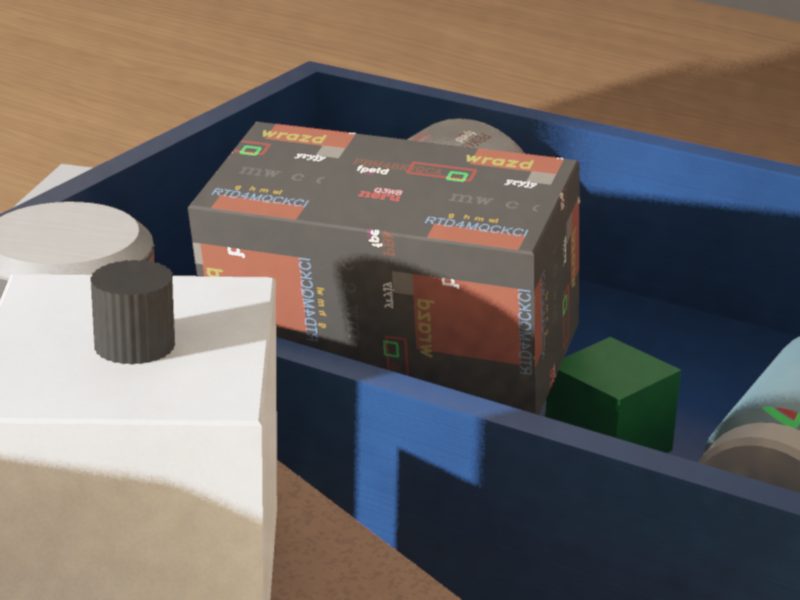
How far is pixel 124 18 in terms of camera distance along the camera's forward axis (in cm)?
116.1

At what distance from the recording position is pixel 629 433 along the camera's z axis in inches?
25.79

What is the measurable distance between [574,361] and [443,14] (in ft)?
1.837

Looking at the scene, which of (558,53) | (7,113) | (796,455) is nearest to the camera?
(796,455)

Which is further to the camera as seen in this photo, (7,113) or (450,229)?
(7,113)

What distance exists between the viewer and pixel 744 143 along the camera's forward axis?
3.237 ft

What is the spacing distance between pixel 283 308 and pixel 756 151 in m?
0.415

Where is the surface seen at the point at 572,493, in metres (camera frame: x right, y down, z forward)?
(0.053, 0.059, 0.551)

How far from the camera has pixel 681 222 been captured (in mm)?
780

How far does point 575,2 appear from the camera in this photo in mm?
1218

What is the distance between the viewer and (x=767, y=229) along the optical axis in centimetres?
76.1

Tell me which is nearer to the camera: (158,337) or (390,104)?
(158,337)

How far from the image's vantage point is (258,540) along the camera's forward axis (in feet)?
1.343

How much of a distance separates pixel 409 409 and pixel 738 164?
0.249 m

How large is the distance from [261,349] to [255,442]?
35 millimetres

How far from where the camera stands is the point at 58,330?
17.05 inches

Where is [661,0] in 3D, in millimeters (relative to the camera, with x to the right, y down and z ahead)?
(178, -204, 1227)
